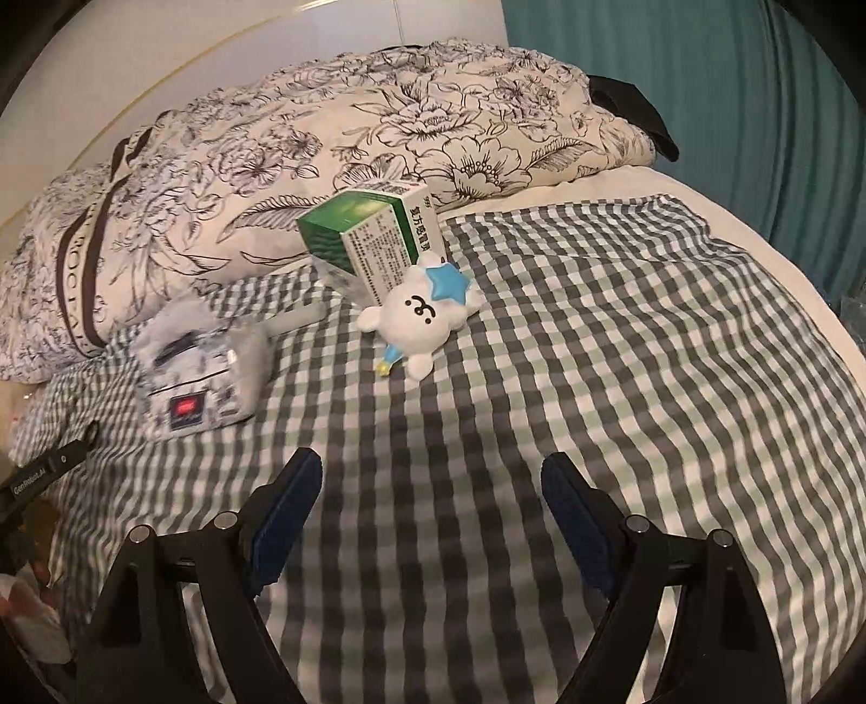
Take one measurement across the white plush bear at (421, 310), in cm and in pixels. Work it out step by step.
Physical size ≈ 6.7 cm
Edges: (383, 355), (457, 270)
Apparent size = sqrt((457 - 383)^2 + (355 - 270)^2) = 113 px
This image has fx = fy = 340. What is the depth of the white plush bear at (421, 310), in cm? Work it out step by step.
Distance from the camera = focal length * physical size / apparent size = 340 * 6.7 / 113 = 20.2 cm
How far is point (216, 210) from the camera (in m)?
0.290
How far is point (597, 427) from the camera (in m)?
0.151
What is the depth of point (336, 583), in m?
0.120
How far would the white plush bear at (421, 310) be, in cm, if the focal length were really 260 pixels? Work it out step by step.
Distance from the camera = focal length * physical size / apparent size = 260 * 6.7 / 113 = 15.4 cm
